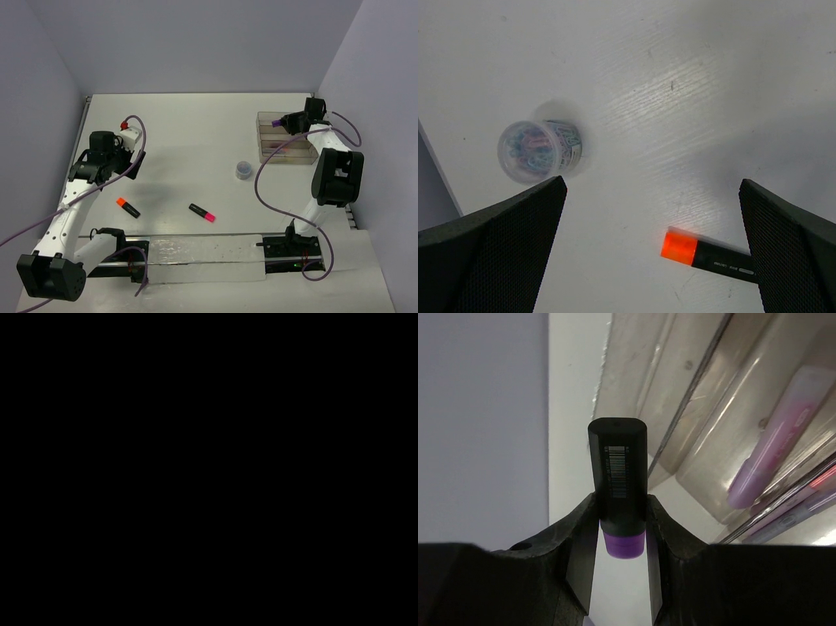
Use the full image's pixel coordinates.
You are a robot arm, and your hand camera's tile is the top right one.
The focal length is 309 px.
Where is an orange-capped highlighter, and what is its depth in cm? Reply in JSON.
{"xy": [707, 255], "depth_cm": 29.4}
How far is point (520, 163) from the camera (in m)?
0.281
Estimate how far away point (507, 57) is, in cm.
32.5
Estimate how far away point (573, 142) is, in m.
0.306
